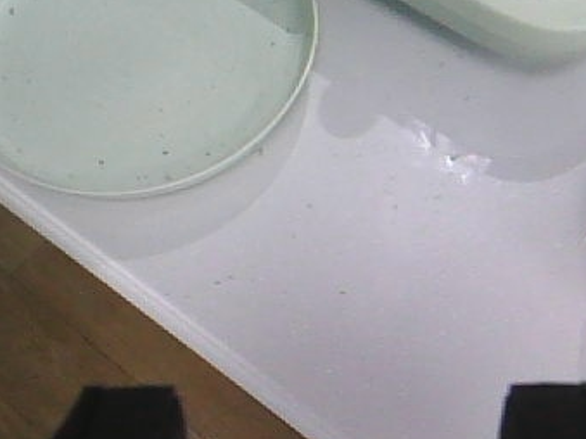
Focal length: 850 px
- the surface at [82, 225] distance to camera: 40.2 centimeters
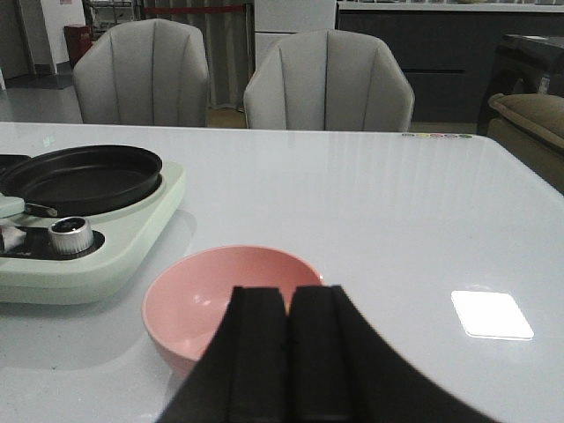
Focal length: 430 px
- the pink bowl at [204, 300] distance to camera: 36.7 centimeters
